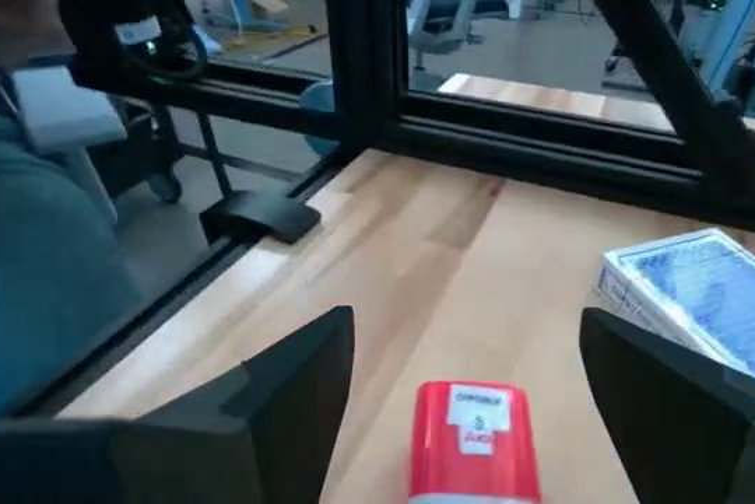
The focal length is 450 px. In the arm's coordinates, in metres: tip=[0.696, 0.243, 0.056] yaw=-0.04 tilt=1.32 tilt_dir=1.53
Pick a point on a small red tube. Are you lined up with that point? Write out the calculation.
Small red tube: pixel (471, 437)
Spot straight below the gripper: (467, 389)
Error right in the image ~ 0.001 m
Error up in the image ~ -0.013 m
Image right, in the arm's axes = (cos(yaw), sin(yaw)) = (cos(-0.04), sin(-0.04)) = (0.999, -0.040)
Image up, in the arm's axes = (-sin(yaw), cos(yaw)) = (0.040, 0.999)
Move = error right * image right + error up * image up = 0.001 * (0.999, -0.040) + (-0.013) * (0.040, 0.999) = (0.000, -0.013) m
Target = tip + move = (0.696, 0.243) + (0.000, -0.013) = (0.696, 0.230) m
Distance to move = sqrt(0.000**2 + (-0.013)**2) = 0.013 m
Lined up (within 0.02 m)? 0.013 < 0.02, so yes
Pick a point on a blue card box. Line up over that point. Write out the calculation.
Blue card box: pixel (733, 311)
Spot straight below the gripper: (467, 389)
Error right in the image ~ 0.104 m
Error up in the image ~ 0.048 m
Image right, in the arm's axes = (cos(yaw), sin(yaw)) = (cos(-0.04), sin(-0.04)) = (0.999, -0.040)
Image up, in the arm's axes = (-sin(yaw), cos(yaw)) = (0.040, 0.999)
Move = error right * image right + error up * image up = 0.104 * (0.999, -0.040) + 0.048 * (0.040, 0.999) = (0.106, 0.044) m
Target = tip + move = (0.696, 0.243) + (0.106, 0.044) = (0.802, 0.287) m
Distance to move = sqrt(0.106**2 + 0.044**2) = 0.115 m
Lined up already (within 0.02 m)? 0.115 >= 0.02, so no
